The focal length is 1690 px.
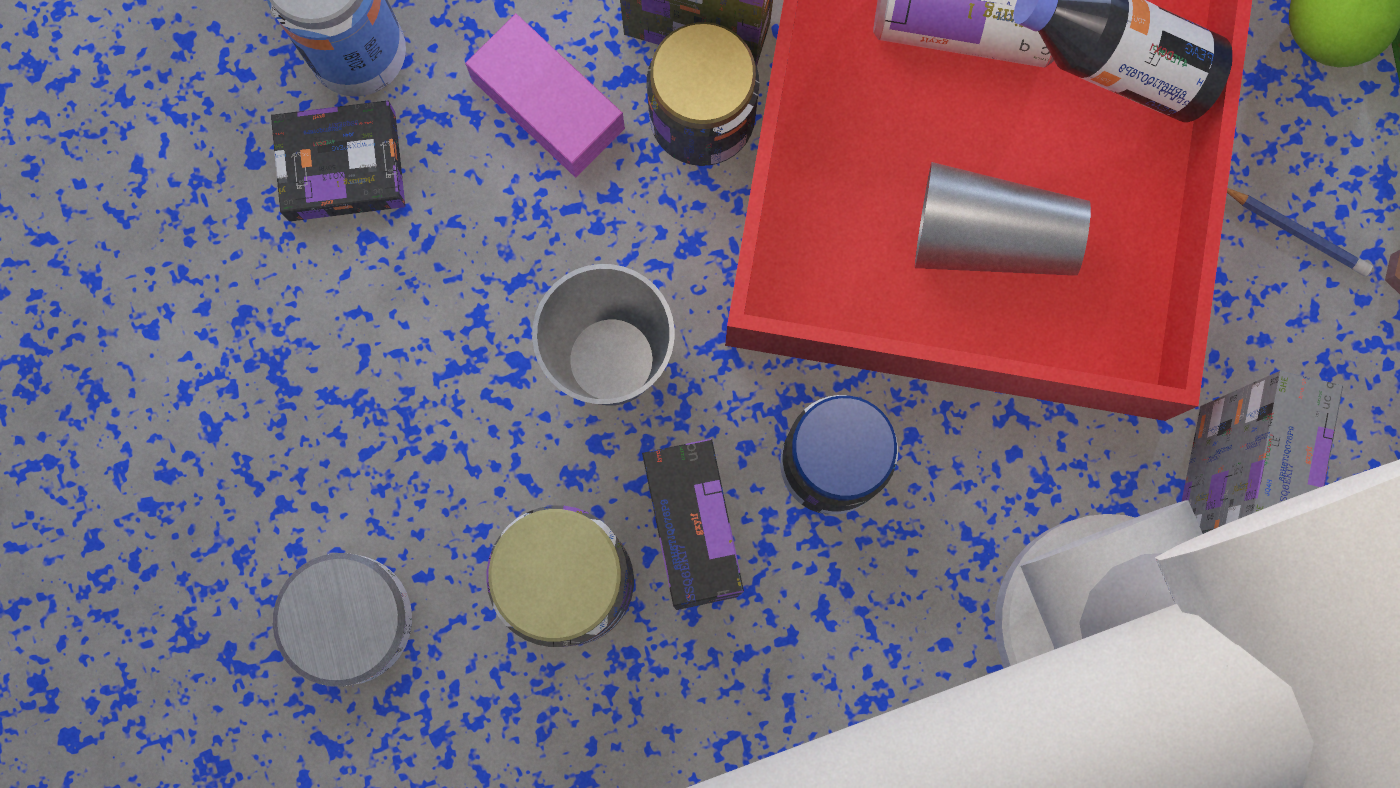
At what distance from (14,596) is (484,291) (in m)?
0.369

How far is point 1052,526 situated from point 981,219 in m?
0.212

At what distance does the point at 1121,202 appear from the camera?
1.150m

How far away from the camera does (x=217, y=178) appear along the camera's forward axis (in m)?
1.153

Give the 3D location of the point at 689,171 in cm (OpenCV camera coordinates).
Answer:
(-0.7, -15.2, 115.5)

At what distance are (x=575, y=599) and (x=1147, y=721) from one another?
1.597 ft

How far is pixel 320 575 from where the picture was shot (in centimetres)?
108.1

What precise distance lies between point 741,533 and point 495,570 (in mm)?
203

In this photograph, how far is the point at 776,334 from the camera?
106.4cm

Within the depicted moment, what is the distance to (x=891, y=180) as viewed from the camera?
1.151 m

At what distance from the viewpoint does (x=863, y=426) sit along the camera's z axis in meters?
1.024

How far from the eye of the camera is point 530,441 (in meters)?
1.129

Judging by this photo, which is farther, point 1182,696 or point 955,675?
point 955,675

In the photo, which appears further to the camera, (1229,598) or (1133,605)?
(1133,605)

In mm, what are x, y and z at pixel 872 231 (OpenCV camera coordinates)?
(117, -111, 1146)

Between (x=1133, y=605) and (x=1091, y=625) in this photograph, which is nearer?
(x=1133, y=605)

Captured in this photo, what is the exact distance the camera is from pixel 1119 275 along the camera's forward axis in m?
1.143
